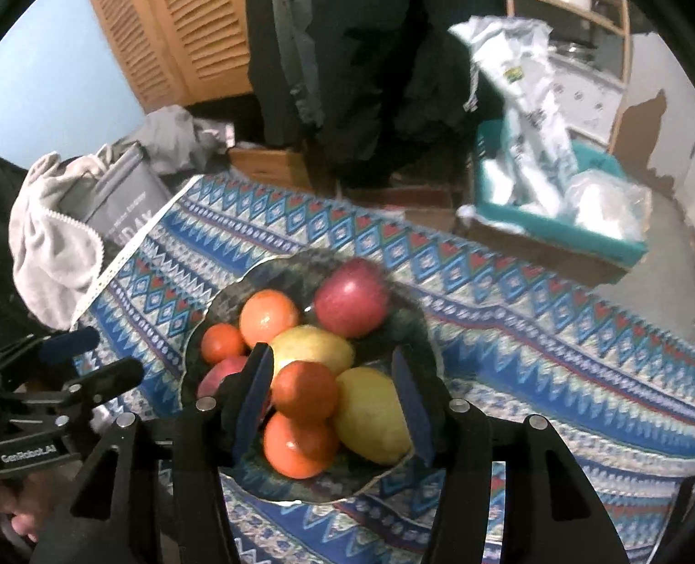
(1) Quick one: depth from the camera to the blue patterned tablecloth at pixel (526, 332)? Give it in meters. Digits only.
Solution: 0.225
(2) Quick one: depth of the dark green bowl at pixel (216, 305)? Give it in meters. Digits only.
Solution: 0.279
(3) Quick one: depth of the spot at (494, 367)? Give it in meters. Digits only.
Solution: 0.214
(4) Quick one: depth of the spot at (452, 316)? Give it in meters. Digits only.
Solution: 0.269
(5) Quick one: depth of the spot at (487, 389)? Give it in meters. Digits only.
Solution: 0.205
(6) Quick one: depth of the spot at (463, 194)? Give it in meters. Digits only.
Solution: 0.519
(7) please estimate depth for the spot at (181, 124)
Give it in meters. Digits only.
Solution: 0.619
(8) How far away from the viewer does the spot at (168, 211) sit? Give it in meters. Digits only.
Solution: 0.418
